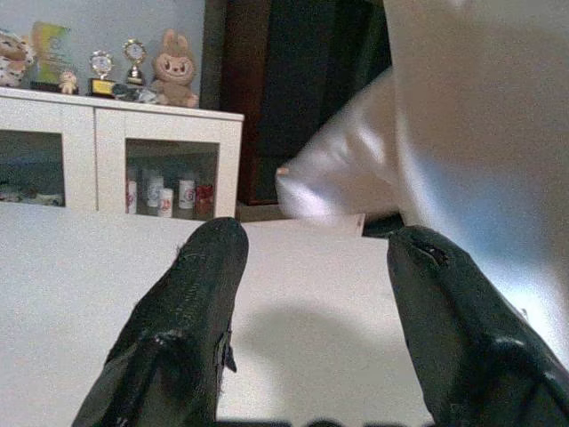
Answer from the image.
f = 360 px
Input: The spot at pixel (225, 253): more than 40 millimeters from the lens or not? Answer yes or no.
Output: Yes.
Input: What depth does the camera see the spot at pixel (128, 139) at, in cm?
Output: 91.8 centimeters.
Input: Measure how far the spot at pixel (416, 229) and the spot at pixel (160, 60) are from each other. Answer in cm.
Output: 130.4 centimeters.
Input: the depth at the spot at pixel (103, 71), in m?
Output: 1.115 meters.
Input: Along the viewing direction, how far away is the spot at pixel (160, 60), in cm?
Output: 120.0 centimeters.
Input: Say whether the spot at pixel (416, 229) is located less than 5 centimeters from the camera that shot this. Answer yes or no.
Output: No.
